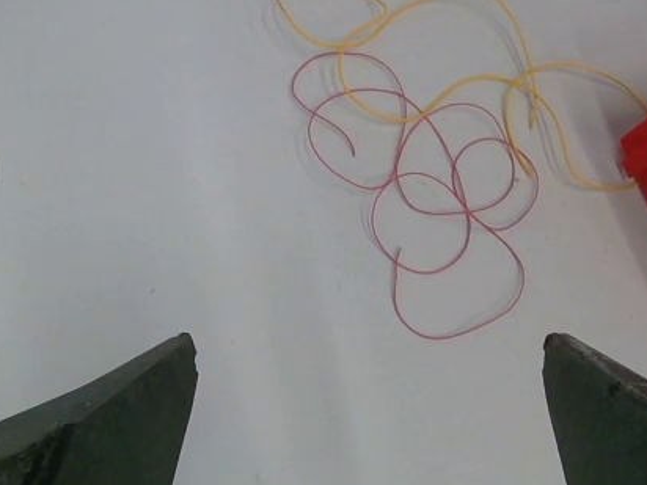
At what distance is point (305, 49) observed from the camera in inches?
17.32

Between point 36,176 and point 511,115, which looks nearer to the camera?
point 36,176

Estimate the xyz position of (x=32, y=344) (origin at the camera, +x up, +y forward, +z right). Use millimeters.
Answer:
(-57, 349, -161)

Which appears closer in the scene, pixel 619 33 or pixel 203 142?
pixel 203 142

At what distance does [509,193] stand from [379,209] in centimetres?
9.7

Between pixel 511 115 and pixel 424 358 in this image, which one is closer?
pixel 424 358

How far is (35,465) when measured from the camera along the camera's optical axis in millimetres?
82

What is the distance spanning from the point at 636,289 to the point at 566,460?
1.108 feet

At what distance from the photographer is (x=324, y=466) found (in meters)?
0.349

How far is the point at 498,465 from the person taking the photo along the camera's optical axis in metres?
0.364

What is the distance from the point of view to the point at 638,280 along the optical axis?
42.1 cm

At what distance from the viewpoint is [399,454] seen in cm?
35.8

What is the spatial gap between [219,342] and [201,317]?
0.060 feet

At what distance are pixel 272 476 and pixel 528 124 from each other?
304 mm

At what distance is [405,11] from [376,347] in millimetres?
255

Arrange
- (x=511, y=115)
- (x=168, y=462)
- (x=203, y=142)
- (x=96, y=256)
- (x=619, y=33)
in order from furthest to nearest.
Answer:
(x=619, y=33)
(x=511, y=115)
(x=203, y=142)
(x=96, y=256)
(x=168, y=462)

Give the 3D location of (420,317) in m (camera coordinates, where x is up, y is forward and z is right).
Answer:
(-0.048, 0.388, 0.062)

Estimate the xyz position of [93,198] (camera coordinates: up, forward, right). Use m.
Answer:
(0.026, 0.382, -0.137)

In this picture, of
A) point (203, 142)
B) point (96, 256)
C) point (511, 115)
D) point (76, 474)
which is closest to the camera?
point (76, 474)

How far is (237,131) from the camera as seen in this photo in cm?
41.1

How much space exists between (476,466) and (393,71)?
27.7 cm

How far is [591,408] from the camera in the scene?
0.372 ft

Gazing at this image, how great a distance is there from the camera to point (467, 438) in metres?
0.367
